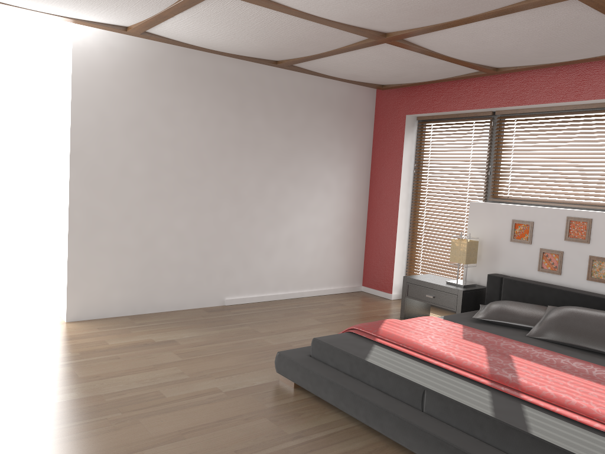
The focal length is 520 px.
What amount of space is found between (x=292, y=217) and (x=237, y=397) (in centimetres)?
282

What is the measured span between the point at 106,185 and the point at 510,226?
11.8ft

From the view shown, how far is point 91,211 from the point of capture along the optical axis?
4.42m

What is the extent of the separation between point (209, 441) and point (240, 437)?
0.52 ft

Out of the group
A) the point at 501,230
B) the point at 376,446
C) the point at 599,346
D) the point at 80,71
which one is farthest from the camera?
the point at 501,230

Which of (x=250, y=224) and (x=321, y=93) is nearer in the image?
(x=250, y=224)

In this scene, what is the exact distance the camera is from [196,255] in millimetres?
5043

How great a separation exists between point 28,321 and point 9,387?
1430 mm

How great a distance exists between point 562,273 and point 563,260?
11 centimetres

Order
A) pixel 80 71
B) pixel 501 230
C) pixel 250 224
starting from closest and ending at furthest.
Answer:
pixel 80 71 → pixel 501 230 → pixel 250 224

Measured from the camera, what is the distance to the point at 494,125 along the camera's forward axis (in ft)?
17.1

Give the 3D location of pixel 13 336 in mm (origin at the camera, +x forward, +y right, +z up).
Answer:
(3959, -2181, -824)

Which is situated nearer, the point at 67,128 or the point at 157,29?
the point at 157,29

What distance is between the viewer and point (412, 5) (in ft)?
9.70

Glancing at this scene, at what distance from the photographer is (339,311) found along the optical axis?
534 cm

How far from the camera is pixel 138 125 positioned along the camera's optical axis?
4.57 meters

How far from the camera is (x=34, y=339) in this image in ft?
12.9

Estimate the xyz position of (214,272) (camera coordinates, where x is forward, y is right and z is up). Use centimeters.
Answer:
(519, -87, -45)

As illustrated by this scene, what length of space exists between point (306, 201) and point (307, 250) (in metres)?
0.54

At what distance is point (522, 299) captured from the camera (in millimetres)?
4455

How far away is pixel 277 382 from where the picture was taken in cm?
338

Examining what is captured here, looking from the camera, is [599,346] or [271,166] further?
[271,166]

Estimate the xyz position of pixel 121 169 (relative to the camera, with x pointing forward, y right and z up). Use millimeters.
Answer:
(4527, -1565, 498)
